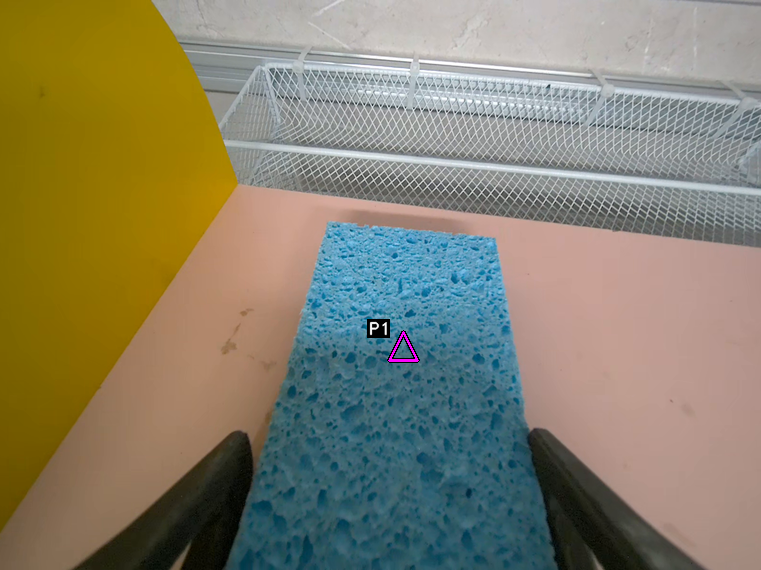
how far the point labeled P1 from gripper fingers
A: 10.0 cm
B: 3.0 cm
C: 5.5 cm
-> B
